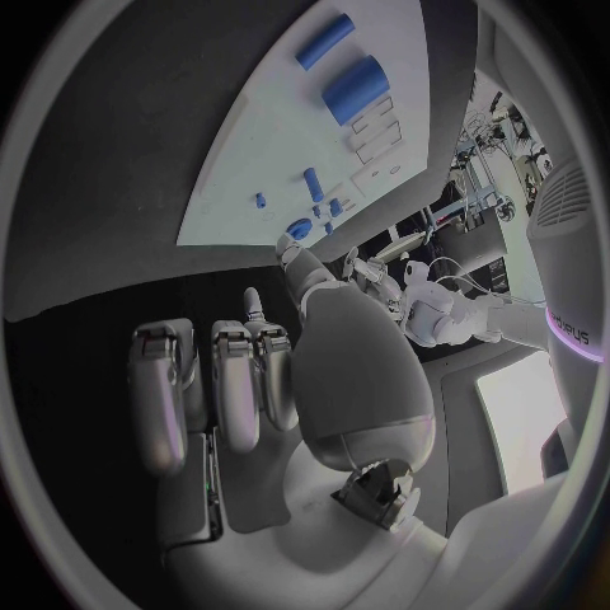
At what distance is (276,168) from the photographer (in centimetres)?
18.0

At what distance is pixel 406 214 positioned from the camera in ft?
1.90

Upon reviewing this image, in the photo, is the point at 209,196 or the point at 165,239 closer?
the point at 209,196

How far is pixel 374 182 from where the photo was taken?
293mm

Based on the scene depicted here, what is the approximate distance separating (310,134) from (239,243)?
0.23 meters

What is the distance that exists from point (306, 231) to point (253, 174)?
8.56 inches

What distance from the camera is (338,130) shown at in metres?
0.17

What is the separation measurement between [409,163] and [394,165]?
0.05 m

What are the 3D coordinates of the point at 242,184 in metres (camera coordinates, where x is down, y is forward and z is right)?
(-0.114, 0.179, -0.070)

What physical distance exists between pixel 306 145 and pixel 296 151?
0.01 meters

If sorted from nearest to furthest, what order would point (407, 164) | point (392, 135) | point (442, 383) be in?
1. point (392, 135)
2. point (407, 164)
3. point (442, 383)

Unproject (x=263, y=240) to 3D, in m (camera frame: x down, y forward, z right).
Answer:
(-0.115, 0.370, -0.083)

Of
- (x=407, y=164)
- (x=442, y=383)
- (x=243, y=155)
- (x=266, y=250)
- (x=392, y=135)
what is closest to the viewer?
(x=243, y=155)

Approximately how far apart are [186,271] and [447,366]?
323.8 centimetres

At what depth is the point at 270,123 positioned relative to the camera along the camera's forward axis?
0.411ft

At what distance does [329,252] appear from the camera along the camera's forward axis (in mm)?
703

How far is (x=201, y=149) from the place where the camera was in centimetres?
13.1

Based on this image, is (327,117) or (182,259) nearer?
(327,117)

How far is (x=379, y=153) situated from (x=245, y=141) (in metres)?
0.19

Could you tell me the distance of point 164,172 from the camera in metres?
0.13

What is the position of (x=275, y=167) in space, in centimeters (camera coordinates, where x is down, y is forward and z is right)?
(-13.0, 17.8, -3.0)

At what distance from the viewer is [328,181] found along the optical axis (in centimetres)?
25.3

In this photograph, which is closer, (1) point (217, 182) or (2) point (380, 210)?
(1) point (217, 182)
